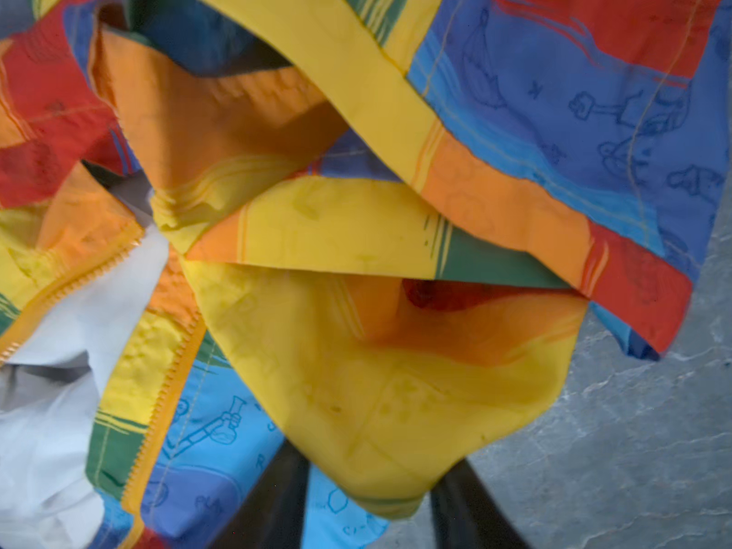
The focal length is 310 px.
**Say the depth of point (508, 110). (in cm)**
8.8 cm

**Not the pixel distance, the real one: how far is point (150, 446) from point (460, 92) in cm?**
17.0 cm

**I'd like the distance from the camera to point (543, 514). (in cm)**
18.0 cm

**Determine the distance from point (451, 469) to point (543, 514). (in cm)**
15.9 cm

**In terms of distance to the camera, which is greater: point (113, 392) or point (451, 469)?**
Point (113, 392)

